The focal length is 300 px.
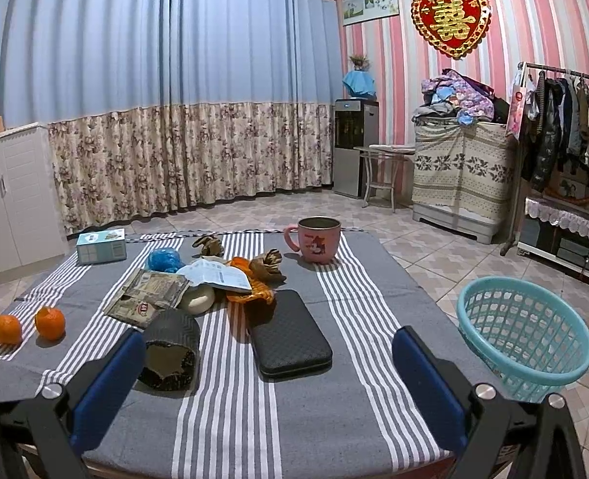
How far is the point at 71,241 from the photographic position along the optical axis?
6.100ft

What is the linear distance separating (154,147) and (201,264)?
217.8 cm

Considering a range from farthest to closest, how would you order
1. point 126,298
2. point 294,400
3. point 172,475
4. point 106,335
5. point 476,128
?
point 476,128 → point 126,298 → point 106,335 → point 294,400 → point 172,475

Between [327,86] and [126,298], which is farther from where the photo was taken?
[327,86]

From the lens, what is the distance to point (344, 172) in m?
3.088

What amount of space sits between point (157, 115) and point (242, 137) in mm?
833

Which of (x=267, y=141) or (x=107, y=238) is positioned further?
(x=267, y=141)

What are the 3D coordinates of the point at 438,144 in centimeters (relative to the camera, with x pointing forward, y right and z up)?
(199.7, 109.9, 71.3)

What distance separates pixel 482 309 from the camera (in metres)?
0.438

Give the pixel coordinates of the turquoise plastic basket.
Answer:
(526, 334)

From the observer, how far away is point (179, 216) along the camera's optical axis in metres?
2.425

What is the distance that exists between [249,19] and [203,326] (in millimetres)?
2924

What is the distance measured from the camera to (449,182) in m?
1.996

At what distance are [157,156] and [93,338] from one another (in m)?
2.250

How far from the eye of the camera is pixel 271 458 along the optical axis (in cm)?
19.0

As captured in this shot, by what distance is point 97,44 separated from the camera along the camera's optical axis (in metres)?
1.581

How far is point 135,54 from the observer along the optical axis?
1.807 meters

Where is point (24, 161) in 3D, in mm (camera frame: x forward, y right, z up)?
(1139, -1531, 458)
